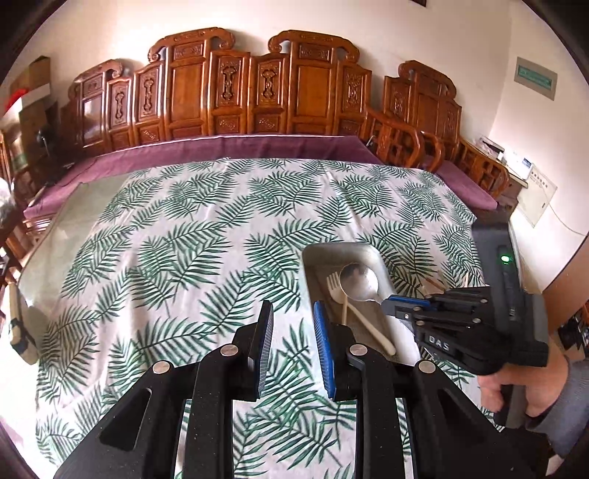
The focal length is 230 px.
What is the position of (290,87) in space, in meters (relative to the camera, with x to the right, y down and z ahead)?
(-0.020, -0.886, 1.002)

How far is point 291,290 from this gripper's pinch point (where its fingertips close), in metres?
0.203

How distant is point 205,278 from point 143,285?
0.111 meters

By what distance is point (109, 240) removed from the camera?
35.7 centimetres

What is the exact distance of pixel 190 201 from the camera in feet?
1.512

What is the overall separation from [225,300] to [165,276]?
11.4 cm

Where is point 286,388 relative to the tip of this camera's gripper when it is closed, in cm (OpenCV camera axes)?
(-0.8, 12.8, 10.3)

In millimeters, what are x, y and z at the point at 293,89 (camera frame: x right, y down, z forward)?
(-6, -877, 1009)

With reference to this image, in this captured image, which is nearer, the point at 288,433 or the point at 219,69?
the point at 288,433

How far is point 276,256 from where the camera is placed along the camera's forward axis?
0.375 m

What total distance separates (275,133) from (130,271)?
3.546 ft

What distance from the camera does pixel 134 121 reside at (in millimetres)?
919

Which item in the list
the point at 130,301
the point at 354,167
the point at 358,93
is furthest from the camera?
the point at 358,93

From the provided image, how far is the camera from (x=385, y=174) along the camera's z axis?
650mm

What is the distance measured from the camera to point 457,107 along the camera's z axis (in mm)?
1082

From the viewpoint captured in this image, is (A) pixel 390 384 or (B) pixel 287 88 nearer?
(A) pixel 390 384

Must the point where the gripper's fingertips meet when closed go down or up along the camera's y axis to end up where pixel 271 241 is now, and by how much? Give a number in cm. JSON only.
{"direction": "up", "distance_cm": 5.1}

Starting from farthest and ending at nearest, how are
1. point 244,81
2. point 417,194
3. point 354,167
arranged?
point 244,81, point 354,167, point 417,194

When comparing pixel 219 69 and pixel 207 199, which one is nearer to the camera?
pixel 207 199

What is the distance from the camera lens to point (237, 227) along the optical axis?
414 millimetres

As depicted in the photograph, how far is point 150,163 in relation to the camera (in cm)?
82.3

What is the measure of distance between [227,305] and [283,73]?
1.219 meters

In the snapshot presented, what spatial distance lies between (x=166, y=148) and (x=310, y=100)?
32.02 inches

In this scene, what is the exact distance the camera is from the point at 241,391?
2.83 inches

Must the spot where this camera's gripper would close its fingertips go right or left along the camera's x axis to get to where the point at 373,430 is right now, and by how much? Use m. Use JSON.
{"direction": "right", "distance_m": 0.023}

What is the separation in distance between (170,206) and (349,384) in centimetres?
49.4

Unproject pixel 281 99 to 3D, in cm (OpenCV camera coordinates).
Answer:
(-6.8, -82.2, 103.2)
